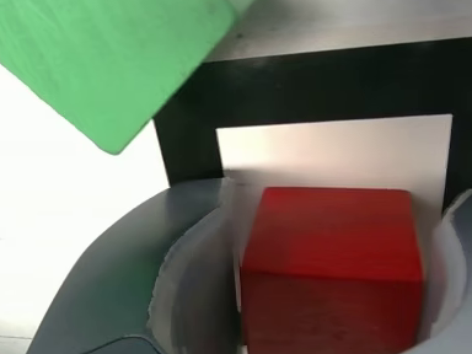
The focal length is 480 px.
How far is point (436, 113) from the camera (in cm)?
12.0
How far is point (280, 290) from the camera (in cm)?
11.4
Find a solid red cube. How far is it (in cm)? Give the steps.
Position in the image: (332, 275)
Edges: (241, 280), (422, 280)
Size in the image = 422 - 241 = 181 px
Physical size ≈ 4.1 cm
Depth = focal length · physical size / size in the image = 480 · 4.1 / 181 = 10.9 cm
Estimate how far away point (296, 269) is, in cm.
11.2
